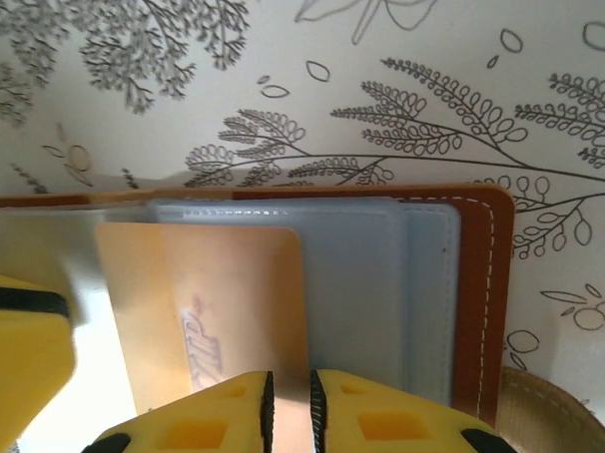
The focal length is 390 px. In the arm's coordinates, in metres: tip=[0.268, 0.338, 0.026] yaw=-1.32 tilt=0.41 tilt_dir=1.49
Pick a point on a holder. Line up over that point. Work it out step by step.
Holder: at (485, 299)
Spot straight below the gripper: (293, 387)
Offset right in the picture ≈ 0.039 m
Offset up in the picture ≈ 0.025 m
Picture right, in the arm's axes = (cos(yaw), sin(yaw)) = (cos(-1.32), sin(-1.32)) = (0.248, -0.969)
Picture up, in the arm's axes = (-sin(yaw), cos(yaw)) = (0.969, 0.248)
Move = offset right × picture right + offset up × picture up = 0.039 × (0.248, -0.969) + 0.025 × (0.969, 0.248) = (0.034, -0.032) m
New position = tip + move = (0.268, 0.338) + (0.034, -0.032) = (0.302, 0.306) m
Length of the move = √(0.034² + (-0.032)²) = 0.047 m
Lined up to begin with (within 0.02 m)? 0.047 ≥ 0.02, so no
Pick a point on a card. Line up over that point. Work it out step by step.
Card: at (216, 290)
Spot straight below the gripper: (293, 387)
Offset right in the picture ≈ -0.018 m
Offset up in the picture ≈ 0.023 m
Picture right, in the arm's axes = (cos(yaw), sin(yaw)) = (cos(-1.32), sin(-1.32)) = (0.248, -0.969)
Picture up, in the arm's axes = (-sin(yaw), cos(yaw)) = (0.969, 0.248)
Move = offset right × picture right + offset up × picture up = -0.018 × (0.248, -0.969) + 0.023 × (0.969, 0.248) = (0.018, 0.023) m
New position = tip + move = (0.268, 0.338) + (0.018, 0.023) = (0.286, 0.361) m
Length of the move = √(0.018² + 0.023²) = 0.029 m
Lined up to begin with (within 0.02 m)? 0.029 ≥ 0.02, so no
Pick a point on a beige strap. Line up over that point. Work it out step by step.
Beige strap: at (556, 419)
Spot straight below the gripper: (293, 387)
Offset right in the picture ≈ 0.056 m
Offset up in the picture ≈ 0.001 m
Picture right, in the arm's axes = (cos(yaw), sin(yaw)) = (cos(-1.32), sin(-1.32)) = (0.248, -0.969)
Picture up, in the arm's axes = (-sin(yaw), cos(yaw)) = (0.969, 0.248)
Move = offset right × picture right + offset up × picture up = 0.056 × (0.248, -0.969) + 0.001 × (0.969, 0.248) = (0.015, -0.054) m
New position = tip + move = (0.268, 0.338) + (0.015, -0.054) = (0.283, 0.284) m
Length of the move = √(0.015² + (-0.054)²) = 0.056 m
Lined up to begin with (within 0.02 m)? 0.056 ≥ 0.02, so no
